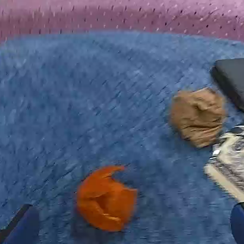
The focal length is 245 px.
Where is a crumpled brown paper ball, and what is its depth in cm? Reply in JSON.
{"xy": [197, 116], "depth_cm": 17.8}
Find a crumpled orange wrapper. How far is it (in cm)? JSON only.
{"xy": [106, 200], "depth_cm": 13.0}
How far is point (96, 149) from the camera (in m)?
0.18
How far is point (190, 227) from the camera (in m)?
0.14
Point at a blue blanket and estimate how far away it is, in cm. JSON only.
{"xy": [55, 110], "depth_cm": 21.4}
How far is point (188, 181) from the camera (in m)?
0.16
